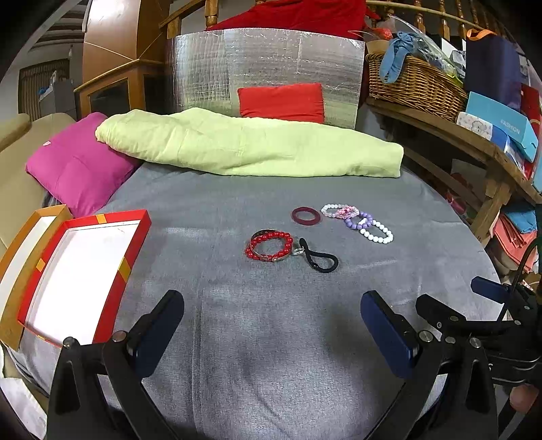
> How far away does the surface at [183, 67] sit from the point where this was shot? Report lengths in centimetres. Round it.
74cm
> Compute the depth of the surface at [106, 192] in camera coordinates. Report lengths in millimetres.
411mm
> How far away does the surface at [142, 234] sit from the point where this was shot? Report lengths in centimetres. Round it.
30cm
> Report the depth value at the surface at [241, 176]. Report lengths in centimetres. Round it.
50cm
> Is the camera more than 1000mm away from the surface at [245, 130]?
No
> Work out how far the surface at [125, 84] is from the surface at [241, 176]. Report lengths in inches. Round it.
32in
